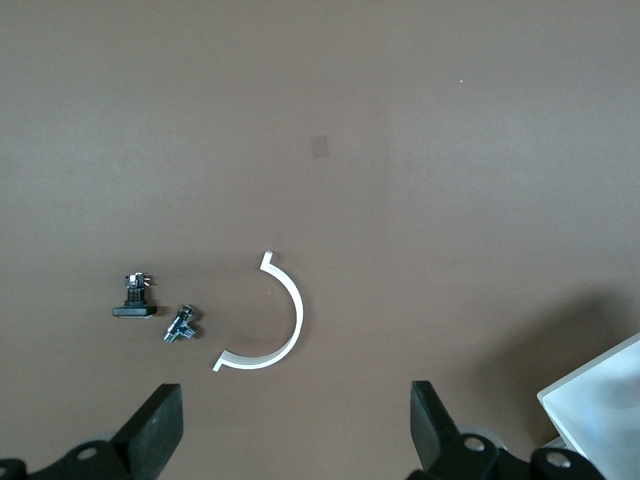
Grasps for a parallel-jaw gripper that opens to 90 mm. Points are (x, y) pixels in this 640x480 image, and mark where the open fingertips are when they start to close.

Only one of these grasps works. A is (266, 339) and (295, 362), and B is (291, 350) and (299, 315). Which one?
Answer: A

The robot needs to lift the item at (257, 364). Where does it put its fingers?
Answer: [[283, 333], [302, 341]]

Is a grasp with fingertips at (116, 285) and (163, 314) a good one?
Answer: Yes

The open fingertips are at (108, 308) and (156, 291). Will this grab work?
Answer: Yes

